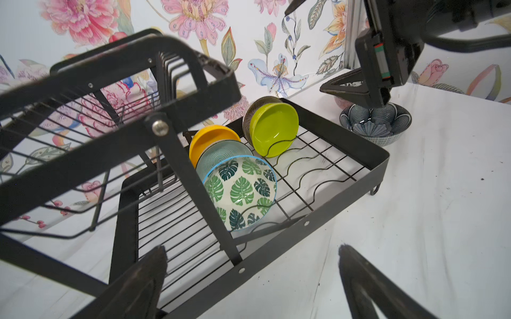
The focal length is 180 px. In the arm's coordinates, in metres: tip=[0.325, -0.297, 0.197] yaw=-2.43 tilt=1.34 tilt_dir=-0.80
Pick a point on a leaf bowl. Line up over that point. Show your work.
Leaf bowl: pixel (240, 182)
Going straight down, the gripper lands: below the picture
Gap right in the picture ≈ -0.052 m
Gap up in the picture ≈ 0.176 m
Picture right, in the arm's axes = (cos(yaw), sin(yaw)) = (cos(-2.43), sin(-2.43)) = (-0.757, -0.653)
Picture up, in the arm's axes = (-sin(yaw), cos(yaw)) = (0.653, -0.757)
Move = gap right × picture right + gap up × picture up = -0.052 × (-0.757, -0.653) + 0.176 × (0.653, -0.757) = (0.154, -0.099) m
New position = tip + move = (0.325, -0.297) + (0.154, -0.099) = (0.479, -0.396) m
Distance to move = √(0.154² + (-0.099)²) = 0.183 m
Lined up already (within 0.02 m)? 0.183 ≥ 0.02, so no
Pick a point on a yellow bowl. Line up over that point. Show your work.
Yellow bowl: pixel (213, 133)
Going straight down, the gripper lands: below the picture
Gap right in the picture ≈ -0.092 m
Gap up in the picture ≈ 0.253 m
Picture right, in the arm's axes = (cos(yaw), sin(yaw)) = (cos(-2.43), sin(-2.43)) = (-0.757, -0.653)
Picture up, in the arm's axes = (-sin(yaw), cos(yaw)) = (0.653, -0.757)
Move = gap right × picture right + gap up × picture up = -0.092 × (-0.757, -0.653) + 0.253 × (0.653, -0.757) = (0.235, -0.131) m
New position = tip + move = (0.325, -0.297) + (0.235, -0.131) = (0.560, -0.428) m
Distance to move = √(0.235² + (-0.131)²) = 0.269 m
Lined up already (within 0.02 m)? 0.269 ≥ 0.02, so no
